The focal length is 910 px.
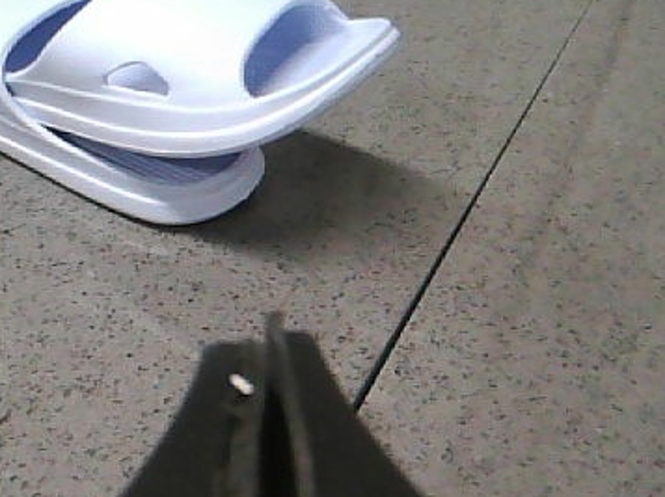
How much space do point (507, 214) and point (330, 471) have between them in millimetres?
379

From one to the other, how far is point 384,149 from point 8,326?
0.216 m

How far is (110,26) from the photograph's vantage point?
36.6 centimetres

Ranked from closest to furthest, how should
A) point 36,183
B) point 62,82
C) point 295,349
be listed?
point 295,349
point 62,82
point 36,183

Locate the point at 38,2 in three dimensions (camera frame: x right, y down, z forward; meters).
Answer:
(-0.141, -0.118, 0.423)

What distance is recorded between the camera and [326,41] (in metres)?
0.389

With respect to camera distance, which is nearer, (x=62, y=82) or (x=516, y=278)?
(x=62, y=82)

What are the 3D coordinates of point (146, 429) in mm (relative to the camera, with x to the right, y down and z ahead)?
(-65, 63, 324)

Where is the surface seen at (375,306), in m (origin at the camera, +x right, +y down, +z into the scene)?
(0.017, 0.024, 0.389)

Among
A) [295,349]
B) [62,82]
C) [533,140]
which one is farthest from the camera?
[533,140]

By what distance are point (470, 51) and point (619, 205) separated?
0.153 m

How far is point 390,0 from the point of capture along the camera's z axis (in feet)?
2.011

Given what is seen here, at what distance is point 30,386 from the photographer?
0.329 m

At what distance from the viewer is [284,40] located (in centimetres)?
38.1

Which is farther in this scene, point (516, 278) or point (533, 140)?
point (533, 140)

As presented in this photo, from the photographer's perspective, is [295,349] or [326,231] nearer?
[295,349]

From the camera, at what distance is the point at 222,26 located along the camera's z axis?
363 mm

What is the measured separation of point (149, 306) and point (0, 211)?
0.286ft

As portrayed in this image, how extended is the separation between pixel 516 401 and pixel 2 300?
202mm

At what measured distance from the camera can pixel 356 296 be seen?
0.391 meters

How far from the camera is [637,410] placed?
37.2 cm

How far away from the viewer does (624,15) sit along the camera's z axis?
0.646 metres

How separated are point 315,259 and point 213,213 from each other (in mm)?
49
